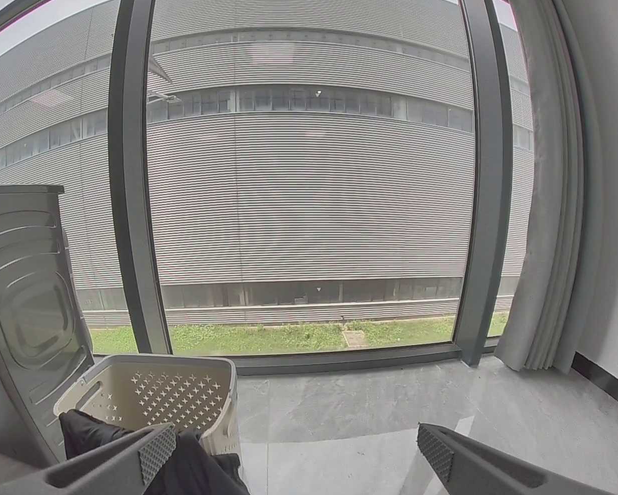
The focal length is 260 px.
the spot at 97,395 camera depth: 44.2 centimeters
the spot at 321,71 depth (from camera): 94.4 centimeters
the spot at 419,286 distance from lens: 114.1 centimeters
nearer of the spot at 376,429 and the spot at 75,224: The spot at 376,429
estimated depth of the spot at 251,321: 106.0 centimeters
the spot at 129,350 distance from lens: 99.1 centimeters
